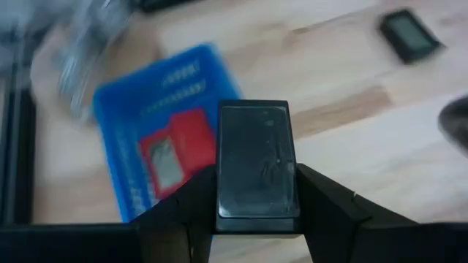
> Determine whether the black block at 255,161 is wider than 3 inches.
Nope
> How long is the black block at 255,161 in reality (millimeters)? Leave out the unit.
60
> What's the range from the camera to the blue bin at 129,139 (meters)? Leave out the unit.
0.228
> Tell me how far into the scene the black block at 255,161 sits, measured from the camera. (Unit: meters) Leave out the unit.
0.100
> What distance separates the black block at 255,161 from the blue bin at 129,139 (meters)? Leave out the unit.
0.169
